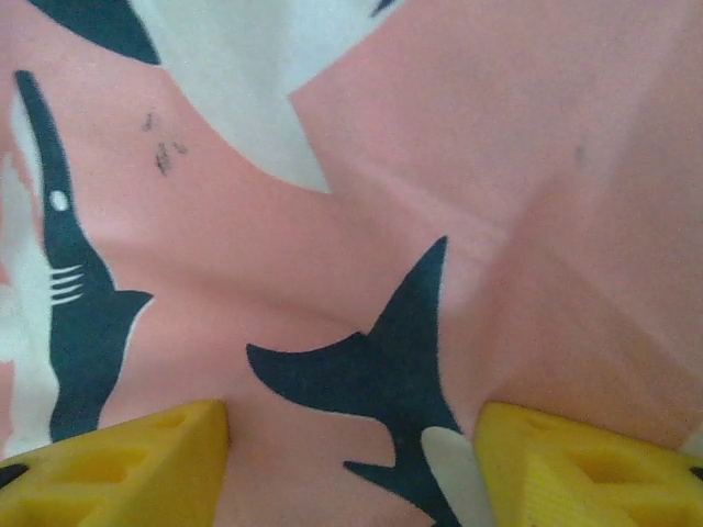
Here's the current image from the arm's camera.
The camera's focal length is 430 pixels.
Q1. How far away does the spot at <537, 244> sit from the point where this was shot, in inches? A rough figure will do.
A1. About 3in.

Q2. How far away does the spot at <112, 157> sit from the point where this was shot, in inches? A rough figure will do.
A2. About 4in.

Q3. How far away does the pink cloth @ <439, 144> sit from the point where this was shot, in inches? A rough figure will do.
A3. About 3in.

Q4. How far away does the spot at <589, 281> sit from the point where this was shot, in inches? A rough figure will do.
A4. About 3in.

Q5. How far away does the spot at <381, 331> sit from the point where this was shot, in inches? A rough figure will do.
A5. About 3in.

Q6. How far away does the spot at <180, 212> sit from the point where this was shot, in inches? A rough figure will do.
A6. About 4in.

